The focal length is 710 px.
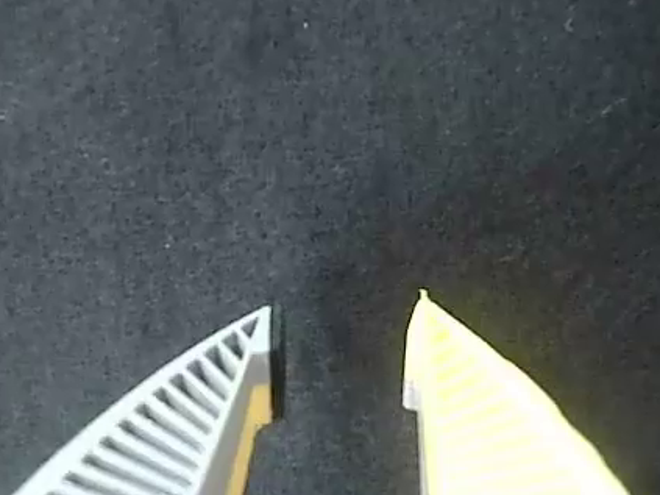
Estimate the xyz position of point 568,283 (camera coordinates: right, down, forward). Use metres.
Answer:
(0.042, 0.006, 0.125)

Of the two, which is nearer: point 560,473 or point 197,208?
point 560,473

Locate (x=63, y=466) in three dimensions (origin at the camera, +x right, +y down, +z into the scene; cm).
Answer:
(-3.4, 2.8, 9.1)

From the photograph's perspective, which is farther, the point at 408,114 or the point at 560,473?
the point at 408,114

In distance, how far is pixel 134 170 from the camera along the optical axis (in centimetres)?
13.6

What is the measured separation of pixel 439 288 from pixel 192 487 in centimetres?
5.9

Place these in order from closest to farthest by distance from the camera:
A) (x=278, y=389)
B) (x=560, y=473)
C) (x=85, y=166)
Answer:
(x=560, y=473)
(x=278, y=389)
(x=85, y=166)

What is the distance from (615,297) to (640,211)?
0.015 m

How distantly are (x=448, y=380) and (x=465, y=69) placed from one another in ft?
0.179

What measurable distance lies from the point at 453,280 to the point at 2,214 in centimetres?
9.1

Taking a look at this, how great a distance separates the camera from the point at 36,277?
0.143m

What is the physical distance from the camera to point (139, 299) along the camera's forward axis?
140 millimetres

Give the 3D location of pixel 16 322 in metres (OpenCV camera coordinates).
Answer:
(-0.064, 0.015, 0.146)

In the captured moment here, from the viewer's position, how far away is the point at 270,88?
12.9 cm

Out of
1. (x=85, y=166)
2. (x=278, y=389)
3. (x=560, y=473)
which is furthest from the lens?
(x=85, y=166)

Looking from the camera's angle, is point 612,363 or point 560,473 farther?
point 612,363

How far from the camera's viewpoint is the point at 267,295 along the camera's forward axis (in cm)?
13.5

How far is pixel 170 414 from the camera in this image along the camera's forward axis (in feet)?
0.326

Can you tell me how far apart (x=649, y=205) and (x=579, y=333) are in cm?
2.5

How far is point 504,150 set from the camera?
124mm

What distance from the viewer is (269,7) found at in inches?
5.02

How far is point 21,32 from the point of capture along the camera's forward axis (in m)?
0.136

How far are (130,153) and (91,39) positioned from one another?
0.90 inches
